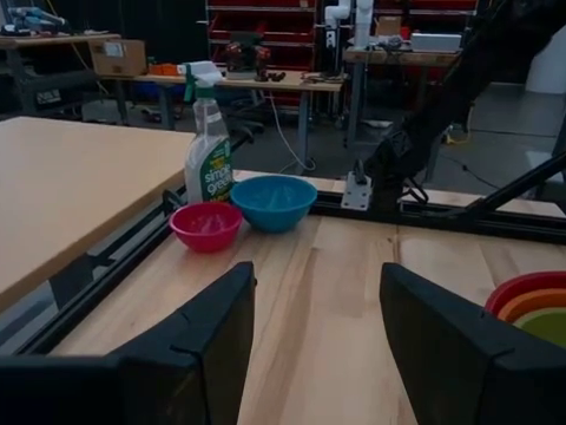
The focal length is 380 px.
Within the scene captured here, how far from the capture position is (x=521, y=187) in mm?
634

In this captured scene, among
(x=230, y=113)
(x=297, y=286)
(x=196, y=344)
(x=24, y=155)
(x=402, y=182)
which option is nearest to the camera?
(x=196, y=344)

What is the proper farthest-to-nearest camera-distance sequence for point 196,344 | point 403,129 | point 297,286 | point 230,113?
point 230,113 > point 403,129 > point 297,286 > point 196,344

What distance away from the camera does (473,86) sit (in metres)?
0.499

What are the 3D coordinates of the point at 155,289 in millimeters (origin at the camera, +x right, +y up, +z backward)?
(-182, -110, -544)

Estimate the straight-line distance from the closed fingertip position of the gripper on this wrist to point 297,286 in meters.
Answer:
0.453

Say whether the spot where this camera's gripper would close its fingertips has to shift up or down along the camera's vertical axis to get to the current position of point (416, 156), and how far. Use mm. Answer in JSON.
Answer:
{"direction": "up", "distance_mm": 113}

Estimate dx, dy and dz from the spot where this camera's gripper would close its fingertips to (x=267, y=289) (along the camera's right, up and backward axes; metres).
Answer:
(-0.035, -0.091, -0.439)

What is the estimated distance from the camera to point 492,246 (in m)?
0.647

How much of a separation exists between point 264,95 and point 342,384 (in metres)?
3.502

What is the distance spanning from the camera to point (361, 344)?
1.497ft

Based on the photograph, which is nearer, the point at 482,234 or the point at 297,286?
the point at 297,286

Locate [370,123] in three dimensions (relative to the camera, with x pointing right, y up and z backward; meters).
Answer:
(0.898, 0.909, -3.883)

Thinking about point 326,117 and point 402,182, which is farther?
point 326,117

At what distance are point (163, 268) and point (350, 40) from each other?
8.061 feet

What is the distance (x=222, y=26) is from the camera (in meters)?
3.799

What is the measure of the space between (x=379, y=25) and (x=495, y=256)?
8.481 feet

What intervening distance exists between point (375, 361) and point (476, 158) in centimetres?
347.2

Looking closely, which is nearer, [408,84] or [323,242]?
[323,242]

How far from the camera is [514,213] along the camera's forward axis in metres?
0.714

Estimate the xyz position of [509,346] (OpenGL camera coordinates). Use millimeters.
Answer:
(37, -22, -61)

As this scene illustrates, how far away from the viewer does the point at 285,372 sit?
42.0cm

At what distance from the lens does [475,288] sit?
54.7cm

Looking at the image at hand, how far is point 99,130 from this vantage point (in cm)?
112.3

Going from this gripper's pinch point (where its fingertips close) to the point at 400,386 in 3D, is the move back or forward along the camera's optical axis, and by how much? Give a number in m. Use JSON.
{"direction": "forward", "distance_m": 0.293}

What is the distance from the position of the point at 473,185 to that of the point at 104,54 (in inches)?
117.36

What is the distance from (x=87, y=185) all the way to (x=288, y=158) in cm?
267.2
